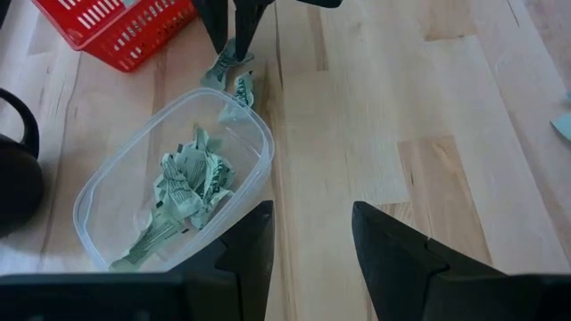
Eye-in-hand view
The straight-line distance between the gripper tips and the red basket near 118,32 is 27cm.
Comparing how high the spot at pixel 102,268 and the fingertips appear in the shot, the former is lower.
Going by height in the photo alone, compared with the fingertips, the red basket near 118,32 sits higher.
